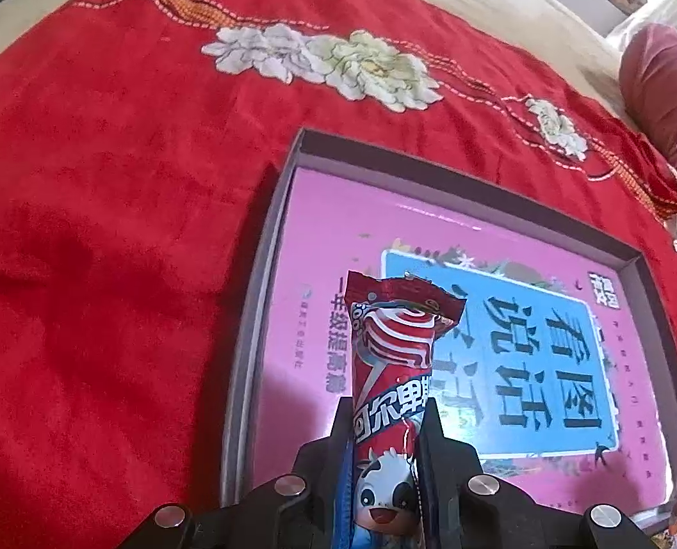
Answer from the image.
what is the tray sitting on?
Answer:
a red cloth with floral decoration
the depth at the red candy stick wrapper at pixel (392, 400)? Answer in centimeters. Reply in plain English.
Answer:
9.7 centimetres, roughly.
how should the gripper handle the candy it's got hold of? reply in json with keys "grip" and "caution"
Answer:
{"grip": "hold it gently by the sides of the wrapper", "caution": "don't squeeze hard, the candy could crack or the wrapper could tear"}
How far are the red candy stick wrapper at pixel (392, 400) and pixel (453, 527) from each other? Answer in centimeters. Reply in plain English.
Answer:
Estimated: 3.9 centimetres.
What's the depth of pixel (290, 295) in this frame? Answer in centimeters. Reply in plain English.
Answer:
About 18.7 centimetres.
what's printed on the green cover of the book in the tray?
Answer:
the cover is pink, with chinese writing
